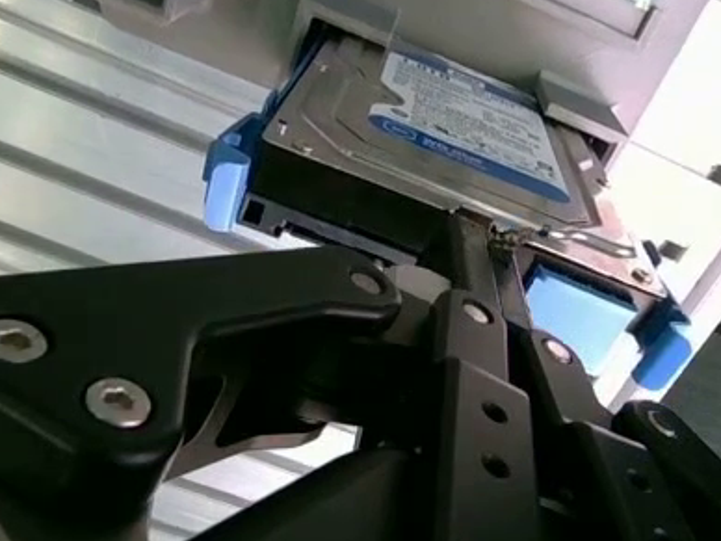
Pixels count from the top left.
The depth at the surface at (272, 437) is 10.8 centimeters.
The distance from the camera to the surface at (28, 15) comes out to 31.2 centimeters.
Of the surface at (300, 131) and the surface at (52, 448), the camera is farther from the surface at (300, 131).
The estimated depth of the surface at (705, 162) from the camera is 31.0 centimeters.
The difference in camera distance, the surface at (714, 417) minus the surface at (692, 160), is 101.5 centimeters.
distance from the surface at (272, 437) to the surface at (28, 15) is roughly 26.9 centimeters
